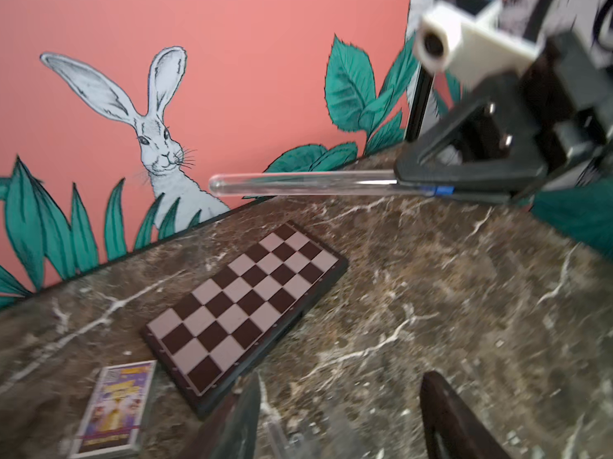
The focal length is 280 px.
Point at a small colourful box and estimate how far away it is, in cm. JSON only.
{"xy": [113, 409], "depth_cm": 31.4}
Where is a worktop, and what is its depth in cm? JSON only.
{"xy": [505, 330], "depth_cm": 42.6}
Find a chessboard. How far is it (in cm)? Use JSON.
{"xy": [248, 305], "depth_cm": 40.4}
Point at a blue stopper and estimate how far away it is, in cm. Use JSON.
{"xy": [443, 191], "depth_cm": 17.9}
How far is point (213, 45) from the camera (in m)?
0.446
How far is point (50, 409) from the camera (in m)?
0.327
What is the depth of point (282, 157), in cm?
63.7
